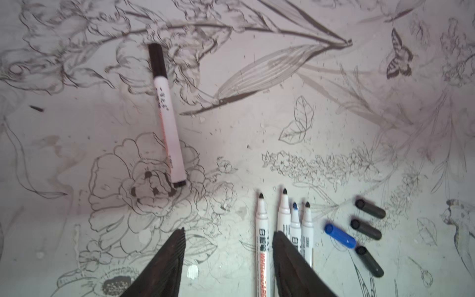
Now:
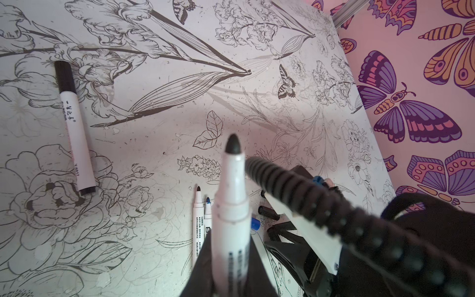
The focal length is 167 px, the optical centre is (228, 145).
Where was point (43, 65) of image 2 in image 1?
[138, 49]
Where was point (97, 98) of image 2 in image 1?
[185, 83]
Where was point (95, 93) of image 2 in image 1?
[183, 77]
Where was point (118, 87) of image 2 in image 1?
[204, 70]
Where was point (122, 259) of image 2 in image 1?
[208, 255]
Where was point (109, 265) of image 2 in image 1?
[197, 259]
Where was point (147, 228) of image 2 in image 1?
[231, 228]
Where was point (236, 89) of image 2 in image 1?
[332, 67]
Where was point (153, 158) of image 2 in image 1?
[238, 152]
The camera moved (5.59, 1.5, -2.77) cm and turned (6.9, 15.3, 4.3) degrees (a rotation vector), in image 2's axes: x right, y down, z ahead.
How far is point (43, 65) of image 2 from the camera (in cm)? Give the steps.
In image 1: (138, 49)
Lens distortion: small, but non-square pixels can throw off triangulation
Estimated depth ~ 18.0 cm
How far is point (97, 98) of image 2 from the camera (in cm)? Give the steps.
In image 1: (185, 83)
Lens distortion: small
With the camera's turn undone = (185, 83) rotated by (-6.9, -15.3, -4.3) degrees = (131, 105)
Shift in x = 131 - 97 = 34 px
Pixels from centre = 131 - 228 = -97 px
Depth = (focal length * move right - pixels from centre * move ahead) / shift = (167 * 5.59 - (-97) * (-2.77)) / 34 = (933.53 - 268.69) / 34 = 664.84 / 34 = 19.6 cm
